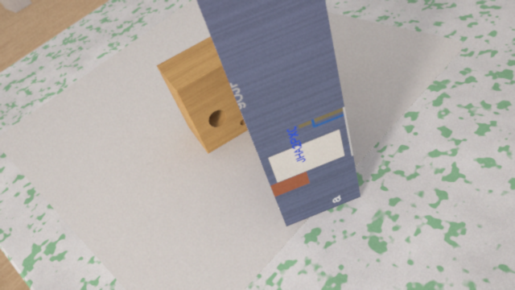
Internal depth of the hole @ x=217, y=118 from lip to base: 1.5 cm
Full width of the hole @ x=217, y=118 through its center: 1.4 cm
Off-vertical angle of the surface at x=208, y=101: 0 deg
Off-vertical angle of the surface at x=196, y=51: 90 deg
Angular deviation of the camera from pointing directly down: 47 deg
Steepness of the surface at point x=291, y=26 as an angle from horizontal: 90 deg
